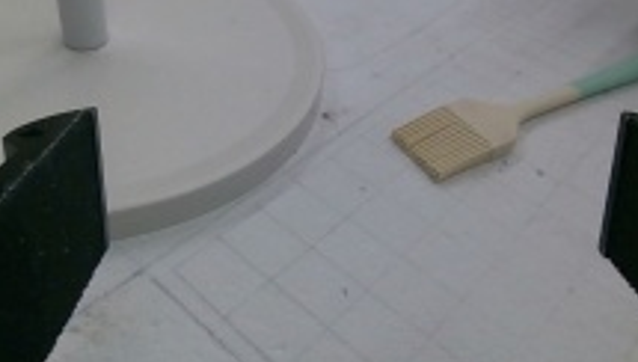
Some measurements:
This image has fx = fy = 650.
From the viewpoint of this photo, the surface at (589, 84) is 30.8 centimetres away.
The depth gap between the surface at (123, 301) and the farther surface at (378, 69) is 11.0 centimetres.
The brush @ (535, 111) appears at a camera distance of 29.1 centimetres.
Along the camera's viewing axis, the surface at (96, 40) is 26.2 centimetres out.
